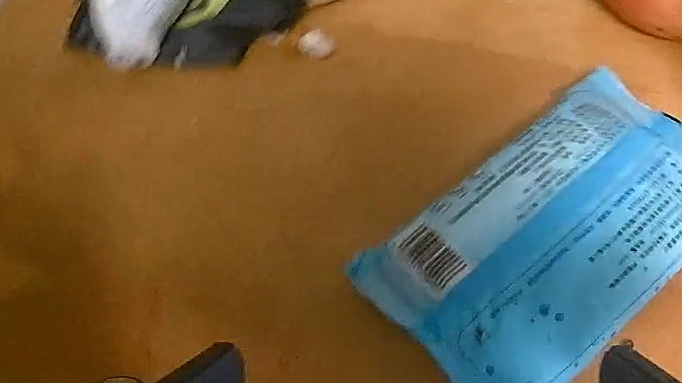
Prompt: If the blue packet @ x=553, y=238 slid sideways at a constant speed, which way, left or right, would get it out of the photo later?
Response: Left.

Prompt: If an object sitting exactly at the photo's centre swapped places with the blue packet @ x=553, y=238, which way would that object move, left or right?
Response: Right.

